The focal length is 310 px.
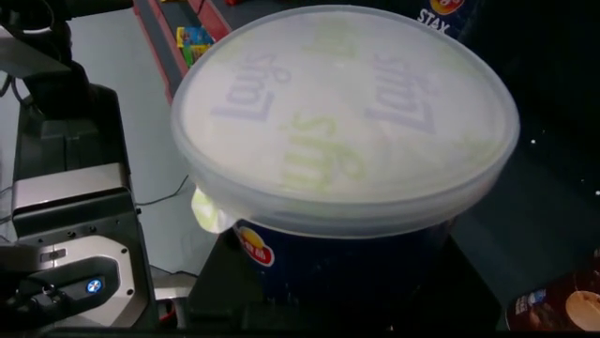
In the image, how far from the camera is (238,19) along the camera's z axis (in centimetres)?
57.5

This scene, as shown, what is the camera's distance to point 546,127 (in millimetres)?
419

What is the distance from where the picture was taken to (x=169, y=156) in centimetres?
144.6

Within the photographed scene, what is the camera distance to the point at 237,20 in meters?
0.573

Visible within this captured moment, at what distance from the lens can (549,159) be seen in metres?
0.419

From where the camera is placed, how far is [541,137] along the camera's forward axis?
1.391ft

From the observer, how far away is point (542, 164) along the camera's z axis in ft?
1.395

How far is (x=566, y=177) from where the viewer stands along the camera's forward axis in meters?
0.406
